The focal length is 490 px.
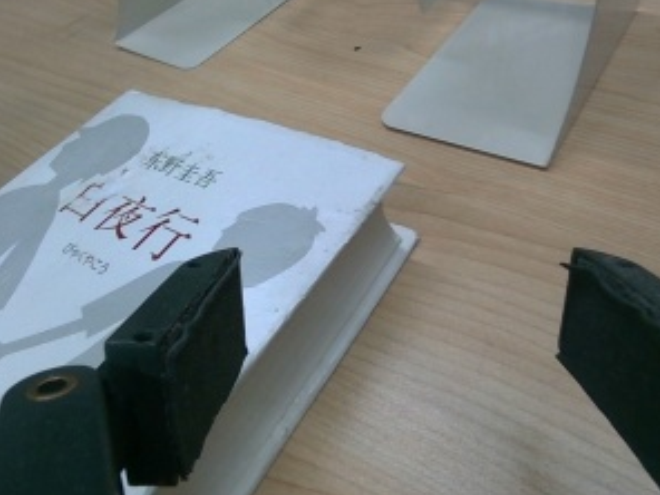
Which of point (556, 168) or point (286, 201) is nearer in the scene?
point (286, 201)

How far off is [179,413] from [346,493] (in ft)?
0.283

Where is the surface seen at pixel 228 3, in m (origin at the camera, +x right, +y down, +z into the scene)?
(-0.073, -0.178, 0.358)

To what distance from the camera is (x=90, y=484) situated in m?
0.051

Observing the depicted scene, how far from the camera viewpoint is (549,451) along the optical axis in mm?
130

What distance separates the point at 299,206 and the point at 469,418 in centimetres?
8.2

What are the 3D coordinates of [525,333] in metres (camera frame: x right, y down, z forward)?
(0.063, 0.028, 0.153)

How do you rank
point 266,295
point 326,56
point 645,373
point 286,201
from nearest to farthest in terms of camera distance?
point 645,373 < point 266,295 < point 286,201 < point 326,56

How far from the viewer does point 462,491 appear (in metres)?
0.130

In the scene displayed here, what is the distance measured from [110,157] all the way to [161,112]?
2.8 centimetres

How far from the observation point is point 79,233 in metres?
0.167

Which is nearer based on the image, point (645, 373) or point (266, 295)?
point (645, 373)

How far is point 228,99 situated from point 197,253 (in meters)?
0.158

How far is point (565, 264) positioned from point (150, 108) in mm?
176

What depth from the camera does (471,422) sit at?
14.0 centimetres

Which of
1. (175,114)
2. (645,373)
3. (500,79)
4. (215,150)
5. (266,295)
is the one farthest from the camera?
(500,79)

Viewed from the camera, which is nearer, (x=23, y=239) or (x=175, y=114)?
(x=23, y=239)

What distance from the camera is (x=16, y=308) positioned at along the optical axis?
0.151m

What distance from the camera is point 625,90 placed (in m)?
0.209

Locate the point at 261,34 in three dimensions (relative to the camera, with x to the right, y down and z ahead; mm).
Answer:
(-44, -139, 319)

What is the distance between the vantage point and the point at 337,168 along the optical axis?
158mm

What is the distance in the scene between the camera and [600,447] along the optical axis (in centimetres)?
12.8

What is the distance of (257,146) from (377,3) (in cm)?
19.3
